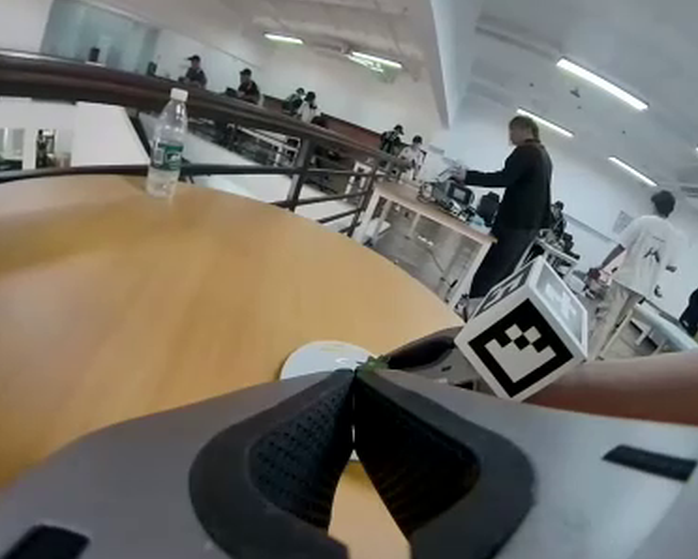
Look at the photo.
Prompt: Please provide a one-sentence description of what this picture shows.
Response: A gripper reaches over a round wooden table holding a white plate and a plastic bottle, while several people stand or sit in a large workspace in the background.

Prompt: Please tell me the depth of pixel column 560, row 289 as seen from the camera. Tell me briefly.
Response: Roughly 0.6 feet.

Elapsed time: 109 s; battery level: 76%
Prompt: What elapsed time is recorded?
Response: 109 s

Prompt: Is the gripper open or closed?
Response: Closed, or nearly so.

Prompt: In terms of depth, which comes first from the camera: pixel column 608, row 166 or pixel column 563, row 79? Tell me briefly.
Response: Pixel column 563, row 79 is nearer.

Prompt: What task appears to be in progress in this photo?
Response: The gripper appears to be handling a small green item over a white plate on the table.

